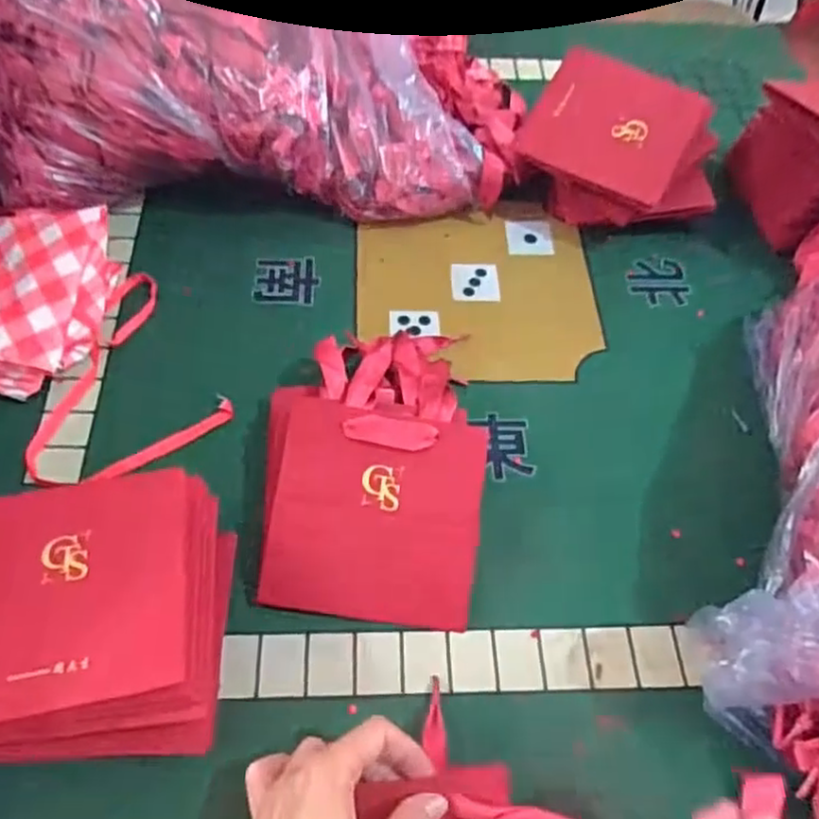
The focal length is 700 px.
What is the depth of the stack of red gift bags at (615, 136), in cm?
65.0
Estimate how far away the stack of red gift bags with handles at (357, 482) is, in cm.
50.4
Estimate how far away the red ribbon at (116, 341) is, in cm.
54.9
